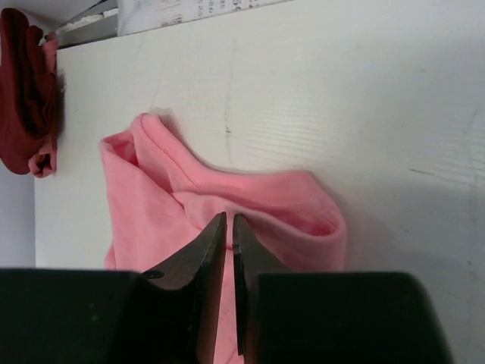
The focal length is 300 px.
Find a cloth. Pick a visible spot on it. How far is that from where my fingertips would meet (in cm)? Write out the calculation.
Where the fingertips would meet: pixel (230, 219), depth ≈ 14.9 cm
Cloth: pixel (27, 83), depth ≈ 42.7 cm
Ahead = object depth - fingertip depth = 42.7 - 14.9 = 27.8 cm
Right of the fingertips ≈ -30.7 cm
Down from the fingertips ≈ -16.6 cm
Total distance = sqrt(ahead^2 + right^2 + down^2) = sqrt(27.8^2 + (-30.7)^2 + (-16.6)^2) = 44.6 cm
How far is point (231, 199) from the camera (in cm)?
16.3
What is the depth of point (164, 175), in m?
0.212
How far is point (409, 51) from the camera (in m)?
0.101
